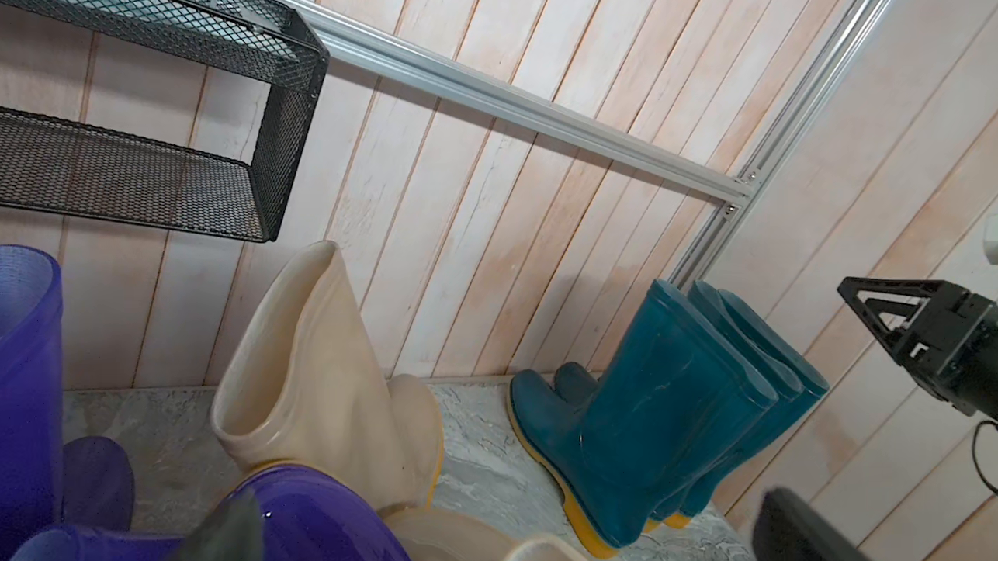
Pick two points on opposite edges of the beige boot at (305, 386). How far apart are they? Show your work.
Actual span ≈ 16.8 cm
Edges: (257, 310), (384, 509)
Apparent span = √((384 - 257)² + (509 - 310)²) = 236 px
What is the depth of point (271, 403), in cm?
28.7
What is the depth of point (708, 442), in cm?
51.5
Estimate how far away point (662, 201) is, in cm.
79.2
